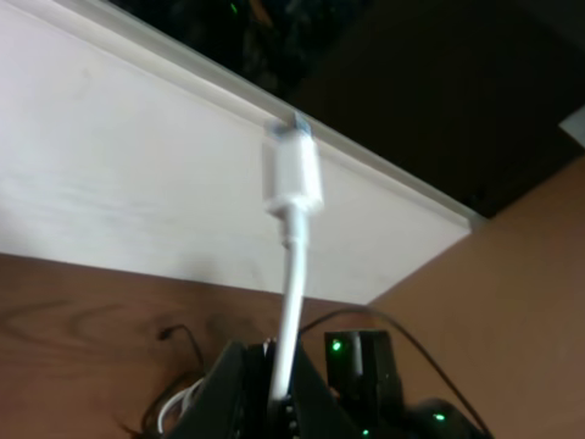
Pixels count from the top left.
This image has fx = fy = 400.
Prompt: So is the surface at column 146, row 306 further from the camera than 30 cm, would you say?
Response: Yep.

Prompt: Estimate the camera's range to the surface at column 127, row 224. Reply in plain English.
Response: The distance between the camera and the surface at column 127, row 224 comes out to 57.2 cm.

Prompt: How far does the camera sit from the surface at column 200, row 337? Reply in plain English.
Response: Relative to the camera, the surface at column 200, row 337 sits at a depth of 68.4 cm.

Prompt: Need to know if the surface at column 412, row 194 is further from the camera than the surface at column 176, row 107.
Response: Yep.

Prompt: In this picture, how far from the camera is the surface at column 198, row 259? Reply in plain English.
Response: The distance between the lens and the surface at column 198, row 259 is 70.2 cm.

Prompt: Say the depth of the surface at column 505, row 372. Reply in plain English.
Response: The camera is separated from the surface at column 505, row 372 by 87.1 cm.

